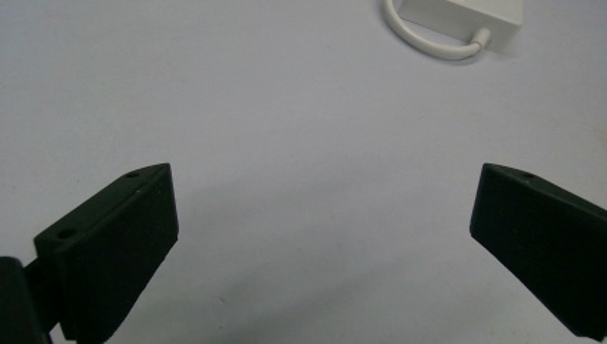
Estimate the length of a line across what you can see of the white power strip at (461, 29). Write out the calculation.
Real span ≈ 8.8 cm
Edges: (394, 29), (517, 29)
Span in the image = 517 - 394 = 123 px
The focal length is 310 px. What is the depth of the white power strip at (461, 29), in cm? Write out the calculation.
Depth = focal length × real span / span in the image = 310 × 8.8 / 123 = 22.2 cm
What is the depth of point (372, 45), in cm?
22.2
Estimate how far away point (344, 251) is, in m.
0.135
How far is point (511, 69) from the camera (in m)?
0.228
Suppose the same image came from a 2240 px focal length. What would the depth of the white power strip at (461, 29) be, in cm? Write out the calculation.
Depth = focal length × real span / span in the image = 2240 × 8.8 / 123 = 160.3 cm
